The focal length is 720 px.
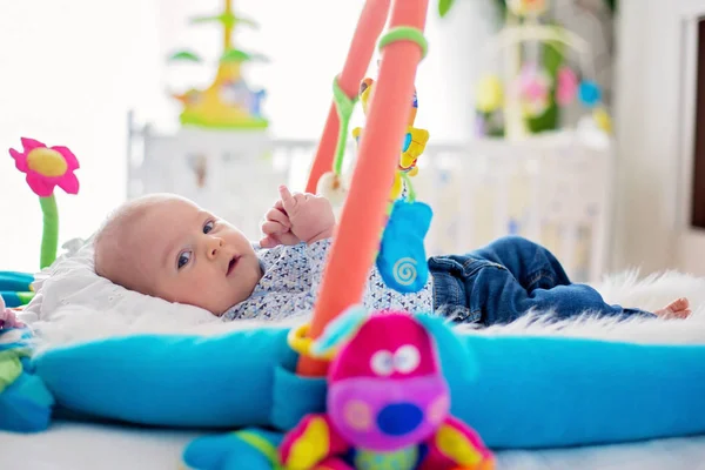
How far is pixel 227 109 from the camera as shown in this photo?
91.6 inches

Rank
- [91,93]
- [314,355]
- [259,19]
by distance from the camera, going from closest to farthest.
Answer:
[314,355] → [91,93] → [259,19]

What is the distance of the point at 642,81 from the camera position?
8.84 feet

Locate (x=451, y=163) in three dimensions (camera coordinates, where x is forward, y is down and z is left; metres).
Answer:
(2.36, -0.23, -0.33)

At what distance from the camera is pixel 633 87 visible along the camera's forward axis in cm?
276

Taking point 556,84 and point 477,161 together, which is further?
point 556,84

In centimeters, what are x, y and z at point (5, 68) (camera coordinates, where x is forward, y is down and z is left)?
(145, -34, 70)

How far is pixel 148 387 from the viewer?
0.69m

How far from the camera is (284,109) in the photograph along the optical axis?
2.97m

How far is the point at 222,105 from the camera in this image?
2.33 metres

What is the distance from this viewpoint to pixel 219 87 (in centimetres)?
235

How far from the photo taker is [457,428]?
574 millimetres

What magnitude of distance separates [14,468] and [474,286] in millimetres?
628

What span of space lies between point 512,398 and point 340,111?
0.58m

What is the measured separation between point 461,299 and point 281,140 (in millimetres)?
1266

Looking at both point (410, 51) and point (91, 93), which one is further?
point (91, 93)

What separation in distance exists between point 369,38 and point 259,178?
1.13 m

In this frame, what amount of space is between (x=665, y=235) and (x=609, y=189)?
370mm

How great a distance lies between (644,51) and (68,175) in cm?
230

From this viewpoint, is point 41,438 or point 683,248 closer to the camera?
point 41,438

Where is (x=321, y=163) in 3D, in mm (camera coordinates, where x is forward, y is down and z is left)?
(1166, -115, 51)

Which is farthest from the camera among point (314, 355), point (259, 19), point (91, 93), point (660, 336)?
point (259, 19)

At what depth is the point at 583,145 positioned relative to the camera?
2.32 meters
